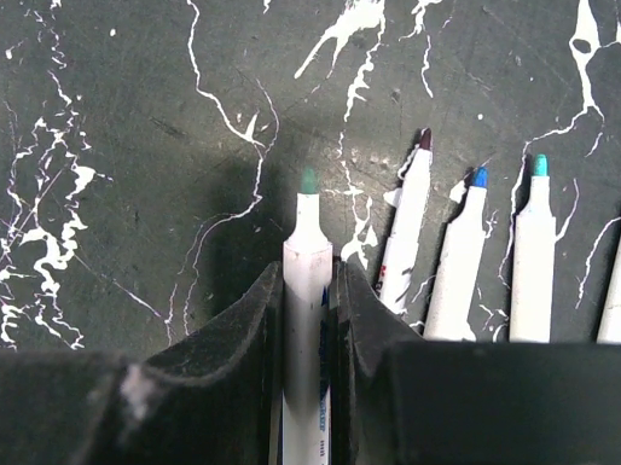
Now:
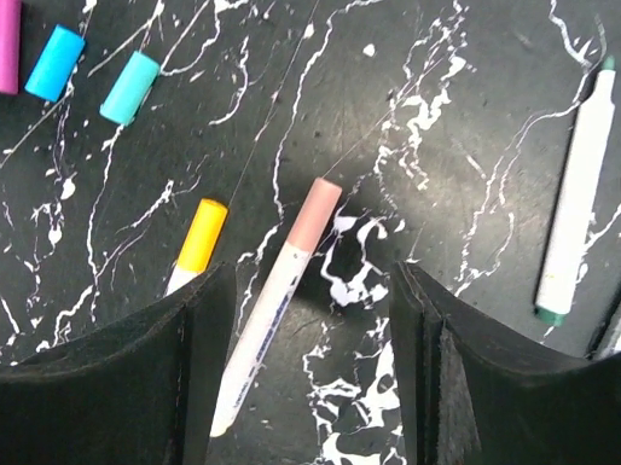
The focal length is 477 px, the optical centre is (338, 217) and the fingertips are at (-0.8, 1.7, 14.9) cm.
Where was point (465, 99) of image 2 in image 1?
[107, 220]
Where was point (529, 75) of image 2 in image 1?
[187, 172]
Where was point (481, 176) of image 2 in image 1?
[154, 316]
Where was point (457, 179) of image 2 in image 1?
[122, 327]
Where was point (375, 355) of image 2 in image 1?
out of view
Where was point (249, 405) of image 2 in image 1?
out of view
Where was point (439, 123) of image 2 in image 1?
[78, 258]
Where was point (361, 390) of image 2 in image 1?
out of view
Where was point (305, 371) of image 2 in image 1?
out of view
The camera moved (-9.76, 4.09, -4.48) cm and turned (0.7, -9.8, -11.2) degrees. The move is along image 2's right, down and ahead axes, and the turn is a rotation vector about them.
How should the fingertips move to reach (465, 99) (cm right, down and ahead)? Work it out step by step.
In image 1: (107, 220)
Lens distortion: small
With the camera's turn undone = (107, 220) rotated by (-0.7, 9.8, 11.2) degrees = (203, 191)
Disparity in x = 203 − 465 = -262 px
Pixels from centre = 203 − 338 = -135 px
Depth = (focal length × move right − pixels from centre × move ahead) ÷ disparity = (477 × (-9.76) − (-135) × (-4.48)) ÷ (-262) = (-4655.52 − 604.8) ÷ (-262) = -5260.32 ÷ (-262) = 20.1 cm
Right of the camera = (x − centre x) × depth ÷ focal length = (465 − 338) × 20.1 ÷ 477 = 5.4 cm
Down from the camera = (y − centre y) × depth ÷ focal length = (99 − 217) × 20.1 ÷ 477 = -5.0 cm
From the fingertips = (right, down, depth) − fingertips = (5.4, -5.0, 20.1) − (-0.8, 1.7, 14.9) = (6.2, -6.7, 5.2) cm
If I closed now, would that point be between the fingertips? no
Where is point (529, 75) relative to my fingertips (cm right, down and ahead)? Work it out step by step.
In image 1: (187, 172)
Lens distortion: small
With the camera's turn undone = (187, 172) rotated by (-0.7, 9.8, 11.2) degrees = (283, 160)
Disparity in x = 283 − 529 = -246 px
Pixels from centre = 283 − 338 = -55 px
Depth = (focal length × move right − pixels from centre × move ahead) ÷ disparity = (477 × (-9.76) − (-55) × (-4.48)) ÷ (-246) = (-4655.52 − 246.4) ÷ (-246) = -4901.92 ÷ (-246) = 19.9 cm
Right of the camera = (x − centre x) × depth ÷ focal length = (529 − 338) × 19.9 ÷ 477 = 8.0 cm
Down from the camera = (y − centre y) × depth ÷ focal length = (75 − 217) × 19.9 ÷ 477 = -5.9 cm
From the fingertips = (right, down, depth) − fingertips = (8.0, -5.9, 19.9) − (-0.8, 1.7, 14.9) = (8.8, -7.6, 5.0) cm
If I closed now, would that point be between the fingertips? no
